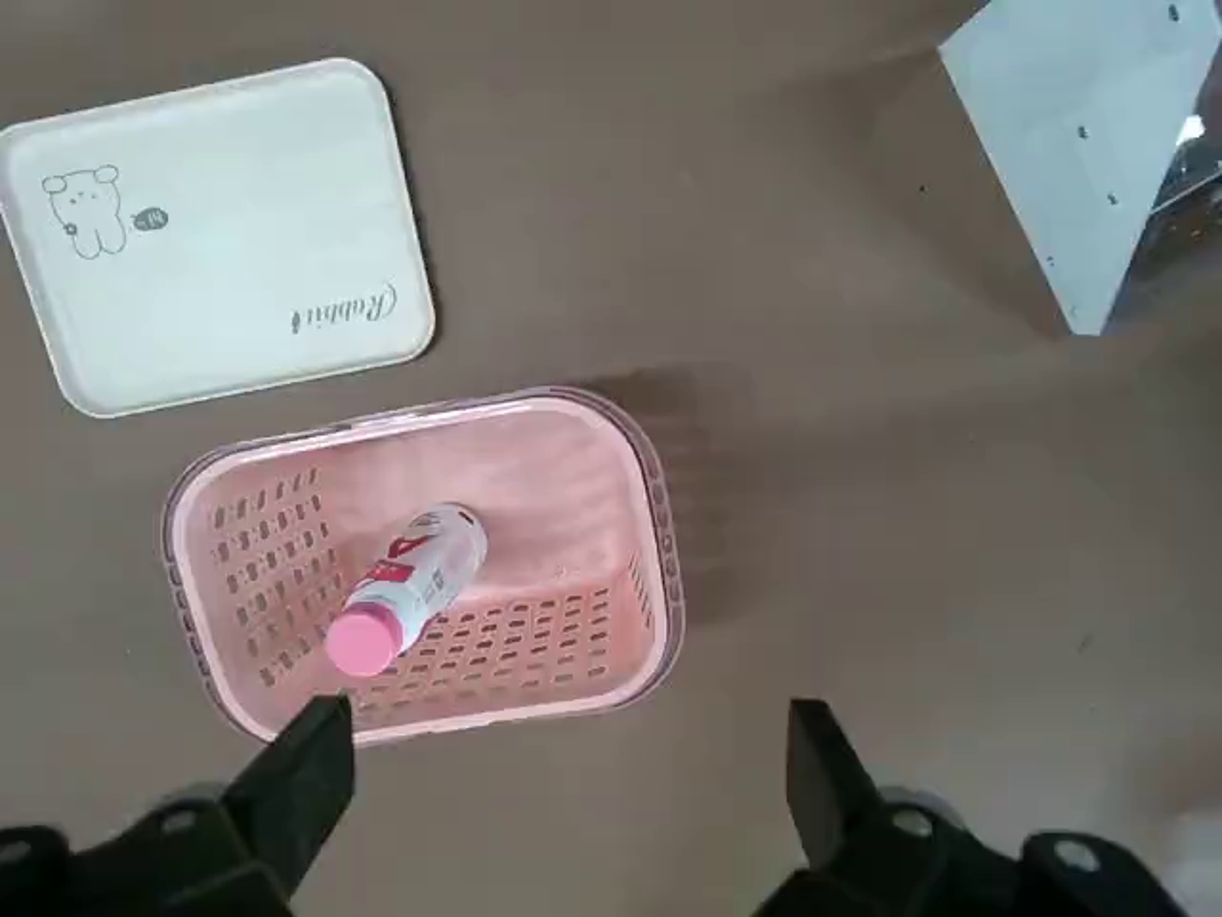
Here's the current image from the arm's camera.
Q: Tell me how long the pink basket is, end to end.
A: Roughly 29.7 cm
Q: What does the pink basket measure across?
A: Roughly 19.8 cm
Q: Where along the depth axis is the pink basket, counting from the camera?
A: Roughly 59.9 cm
